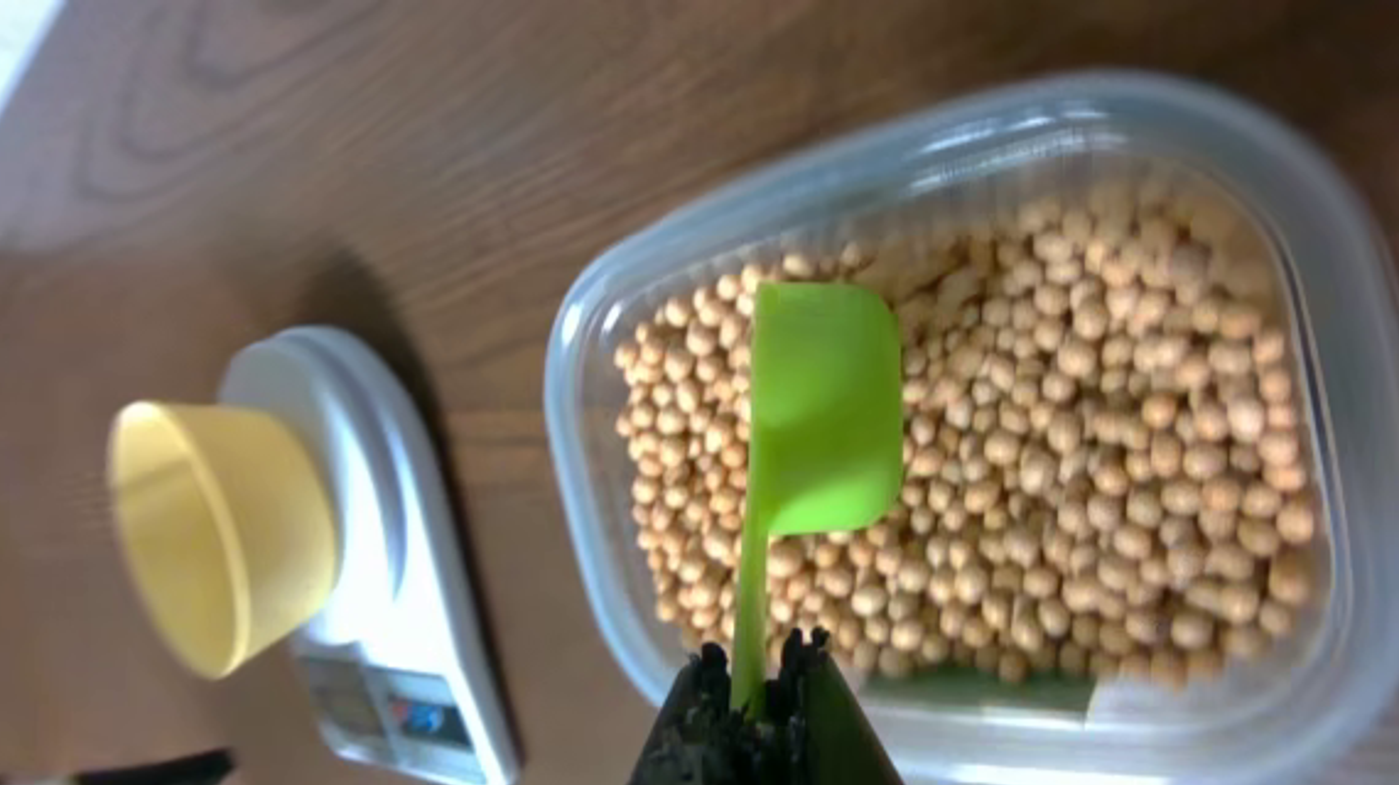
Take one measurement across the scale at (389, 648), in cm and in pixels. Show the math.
Physical size: about 21.8 cm
Opposite edges: (300, 329), (426, 778)
Size in the image = sqrt((426 - 300)^2 + (778 - 329)^2) = 466 px
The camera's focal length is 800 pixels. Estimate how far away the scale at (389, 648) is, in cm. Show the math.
Depth = focal length * physical size / size in the image = 800 * 21.8 / 466 = 37.4 cm
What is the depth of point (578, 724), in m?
0.328
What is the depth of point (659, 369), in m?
0.192
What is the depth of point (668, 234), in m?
0.164
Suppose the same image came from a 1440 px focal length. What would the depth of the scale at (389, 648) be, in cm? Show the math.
Depth = focal length * physical size / size in the image = 1440 * 21.8 / 466 = 67.4 cm
